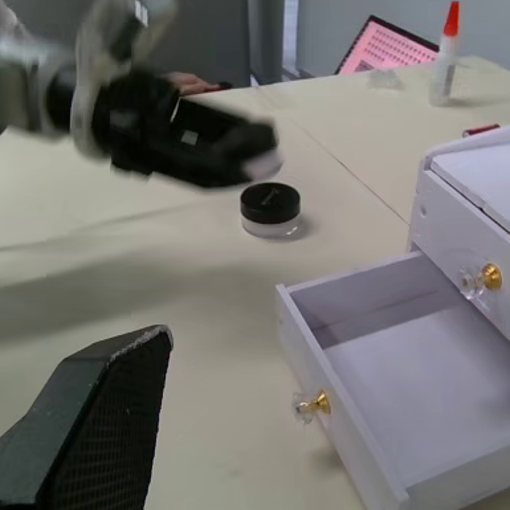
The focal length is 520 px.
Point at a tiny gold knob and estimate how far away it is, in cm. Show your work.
Position in the image: (305, 407)
Opposite edges: (294, 411), (327, 401)
Size in the image = √((327 − 294)² + (411 − 401)²) = 34 px
True size ≈ 1.9 cm
Depth = focal length × true size / size in the image = 520 × 1.9 / 34 = 29.1 cm
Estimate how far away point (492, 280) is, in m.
0.268
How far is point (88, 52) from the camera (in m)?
0.291
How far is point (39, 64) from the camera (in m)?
0.326
